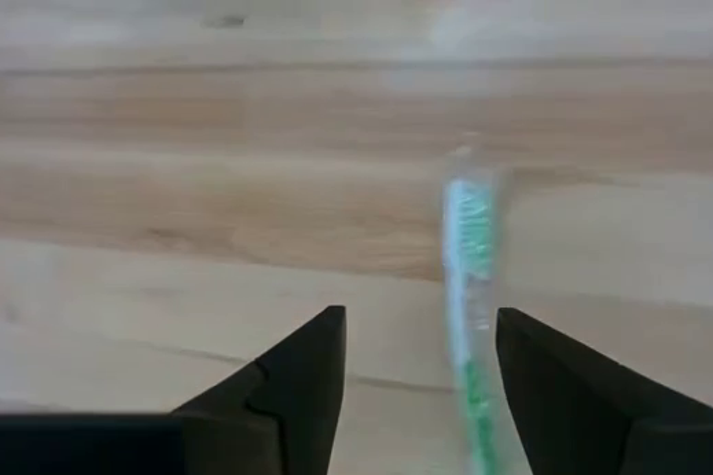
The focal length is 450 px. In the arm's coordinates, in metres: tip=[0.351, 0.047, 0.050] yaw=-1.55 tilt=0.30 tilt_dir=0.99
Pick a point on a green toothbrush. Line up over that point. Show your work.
Green toothbrush: at (469, 309)
Spot straight below the gripper: (447, 267)
Offset right in the picture ≈ 0.009 m
Offset up in the picture ≈ -0.017 m
Picture right, in the arm's axes = (cos(yaw), sin(yaw)) = (cos(-1.55), sin(-1.55)) = (0.021, -1.000)
Picture up, in the arm's axes = (-sin(yaw), cos(yaw)) = (1.000, 0.021)
Move = offset right × picture right + offset up × picture up = 0.009 × (0.021, -1.000) + (-0.017) × (1.000, 0.021) = (-0.017, -0.009) m
Target = tip + move = (0.351, 0.047) + (-0.017, -0.009) = (0.334, 0.038) m
Distance to move = √((-0.017)² + (-0.009)²) = 0.019 m
Lined up before the move (within 0.02 m)? 0.019 < 0.02, so yes
